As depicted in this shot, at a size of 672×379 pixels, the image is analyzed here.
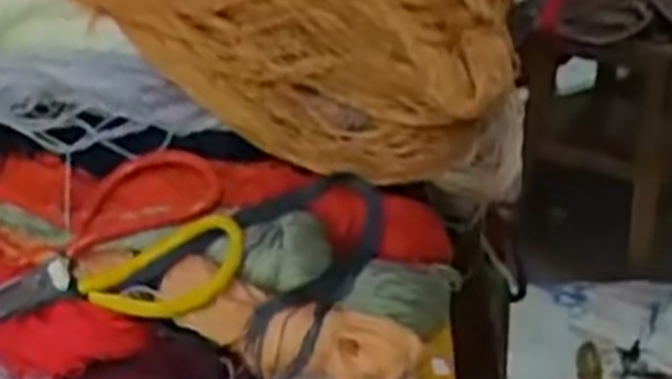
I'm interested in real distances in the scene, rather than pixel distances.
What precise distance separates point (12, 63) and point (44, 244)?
0.387 feet

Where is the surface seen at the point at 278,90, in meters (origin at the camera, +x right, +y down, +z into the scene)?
(-0.037, -0.063, 0.679)

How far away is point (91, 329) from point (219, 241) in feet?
0.309

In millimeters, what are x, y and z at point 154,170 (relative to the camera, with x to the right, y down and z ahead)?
(-115, -12, 670)

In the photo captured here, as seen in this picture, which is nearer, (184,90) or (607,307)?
(184,90)

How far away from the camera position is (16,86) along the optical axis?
678 mm

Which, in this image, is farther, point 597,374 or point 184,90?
point 597,374

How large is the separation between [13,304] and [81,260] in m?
0.051

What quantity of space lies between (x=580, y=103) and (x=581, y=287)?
60.4 centimetres

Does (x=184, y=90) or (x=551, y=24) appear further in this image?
(x=551, y=24)

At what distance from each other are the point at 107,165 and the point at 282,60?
13.1 cm

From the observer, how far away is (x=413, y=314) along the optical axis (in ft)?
2.154

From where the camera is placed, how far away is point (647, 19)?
1.688 metres

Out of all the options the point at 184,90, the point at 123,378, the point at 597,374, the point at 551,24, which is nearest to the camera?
the point at 123,378

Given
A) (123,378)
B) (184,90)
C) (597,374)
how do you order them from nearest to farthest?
(123,378)
(184,90)
(597,374)

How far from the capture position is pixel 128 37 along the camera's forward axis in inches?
27.46

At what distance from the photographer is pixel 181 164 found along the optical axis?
2.190 feet

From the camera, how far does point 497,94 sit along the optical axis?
2.207ft

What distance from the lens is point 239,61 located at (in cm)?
67.3

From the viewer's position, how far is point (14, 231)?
667mm

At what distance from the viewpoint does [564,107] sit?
2.155 m

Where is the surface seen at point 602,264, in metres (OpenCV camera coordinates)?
(0.479, 0.134, 1.938)

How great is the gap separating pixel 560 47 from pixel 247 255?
1296 millimetres
